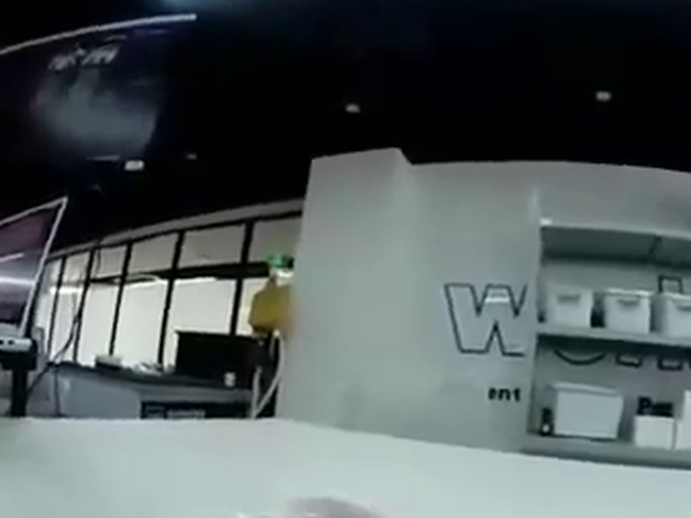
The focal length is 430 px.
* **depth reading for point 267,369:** 9 feet
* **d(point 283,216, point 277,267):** 2 feet
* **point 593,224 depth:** 7 feet
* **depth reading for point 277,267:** 13 feet
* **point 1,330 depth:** 2 feet
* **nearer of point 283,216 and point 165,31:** Point 165,31
